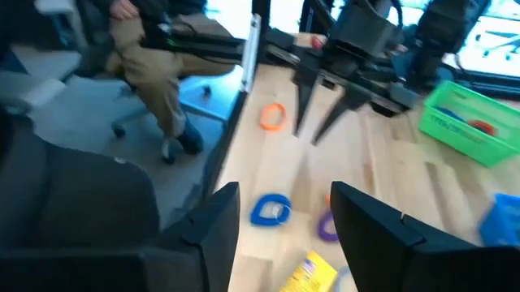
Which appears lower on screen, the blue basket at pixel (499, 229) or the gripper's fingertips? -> the blue basket at pixel (499, 229)
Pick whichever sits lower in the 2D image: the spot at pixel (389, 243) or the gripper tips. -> the spot at pixel (389, 243)
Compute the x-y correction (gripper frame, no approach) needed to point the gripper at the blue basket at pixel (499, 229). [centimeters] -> 26.6 cm right, 14.7 cm down
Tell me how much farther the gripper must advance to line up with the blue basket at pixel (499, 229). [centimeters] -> roughly 15.9 cm
